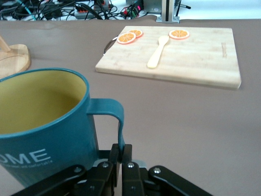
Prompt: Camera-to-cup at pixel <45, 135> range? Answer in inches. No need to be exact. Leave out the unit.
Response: 4

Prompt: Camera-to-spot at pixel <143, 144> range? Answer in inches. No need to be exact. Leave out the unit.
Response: 11

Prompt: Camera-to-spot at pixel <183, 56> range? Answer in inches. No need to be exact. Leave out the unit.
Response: 15

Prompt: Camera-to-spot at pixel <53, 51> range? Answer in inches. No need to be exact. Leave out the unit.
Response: 20

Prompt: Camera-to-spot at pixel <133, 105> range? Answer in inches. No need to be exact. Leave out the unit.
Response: 13

